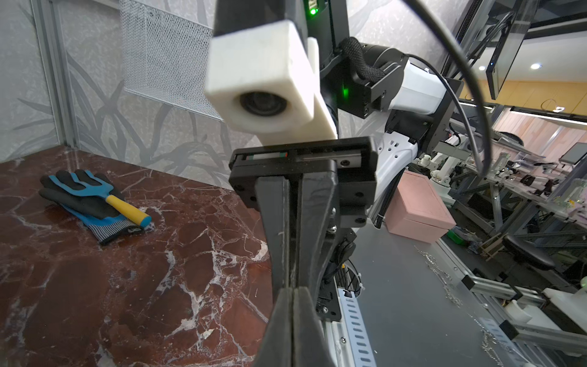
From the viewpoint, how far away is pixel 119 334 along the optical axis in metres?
0.28

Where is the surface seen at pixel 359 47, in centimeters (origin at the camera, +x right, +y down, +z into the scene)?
(5.9, -11.0, 17.9)

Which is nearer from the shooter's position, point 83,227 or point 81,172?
point 83,227

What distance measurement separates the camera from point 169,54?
21.30 inches

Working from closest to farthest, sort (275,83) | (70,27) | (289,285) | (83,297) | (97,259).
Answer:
(275,83), (289,285), (83,297), (97,259), (70,27)

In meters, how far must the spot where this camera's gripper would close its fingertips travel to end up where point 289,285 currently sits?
0.01

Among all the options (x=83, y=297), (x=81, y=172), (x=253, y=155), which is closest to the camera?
(x=253, y=155)

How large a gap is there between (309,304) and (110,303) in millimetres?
380

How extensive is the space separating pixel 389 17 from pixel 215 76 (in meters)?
0.66

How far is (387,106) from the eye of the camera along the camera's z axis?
0.23 metres

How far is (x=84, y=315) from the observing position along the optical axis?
0.941 feet

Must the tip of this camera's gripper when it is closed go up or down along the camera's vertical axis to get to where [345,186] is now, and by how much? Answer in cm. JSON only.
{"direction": "up", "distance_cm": 4.8}

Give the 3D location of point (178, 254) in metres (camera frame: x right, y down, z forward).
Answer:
(-0.227, 0.135, 0.410)

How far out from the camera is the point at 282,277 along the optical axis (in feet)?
0.36

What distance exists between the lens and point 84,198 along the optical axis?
0.43 m

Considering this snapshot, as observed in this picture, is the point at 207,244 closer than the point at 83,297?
No

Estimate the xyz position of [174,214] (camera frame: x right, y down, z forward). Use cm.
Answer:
(-28.4, 7.4, 49.8)

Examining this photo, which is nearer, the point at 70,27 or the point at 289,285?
the point at 289,285

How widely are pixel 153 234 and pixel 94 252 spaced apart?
9.1 centimetres

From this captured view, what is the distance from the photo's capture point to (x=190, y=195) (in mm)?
575

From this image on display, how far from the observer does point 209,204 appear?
0.57m

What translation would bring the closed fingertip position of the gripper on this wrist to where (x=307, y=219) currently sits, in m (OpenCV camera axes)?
(0.008, -0.031, 0.020)

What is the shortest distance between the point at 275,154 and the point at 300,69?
7.6 cm

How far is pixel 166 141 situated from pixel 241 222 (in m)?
0.37

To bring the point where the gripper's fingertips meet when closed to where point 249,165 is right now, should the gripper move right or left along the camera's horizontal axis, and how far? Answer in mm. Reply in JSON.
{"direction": "left", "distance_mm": 29}

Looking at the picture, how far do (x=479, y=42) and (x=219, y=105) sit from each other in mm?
739

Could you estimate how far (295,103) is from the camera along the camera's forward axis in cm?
7.3
